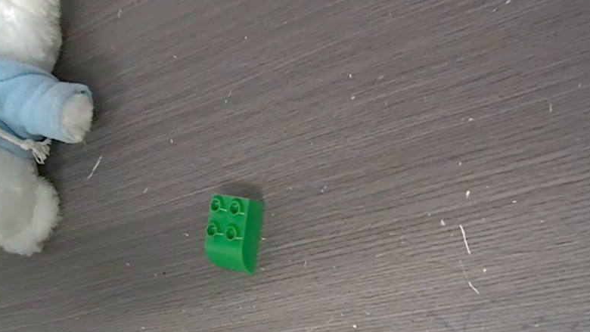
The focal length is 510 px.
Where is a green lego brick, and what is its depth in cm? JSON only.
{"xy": [237, 215], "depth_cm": 34.4}
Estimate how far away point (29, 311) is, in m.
0.459
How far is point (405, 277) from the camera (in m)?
0.313
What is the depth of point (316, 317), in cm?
33.6
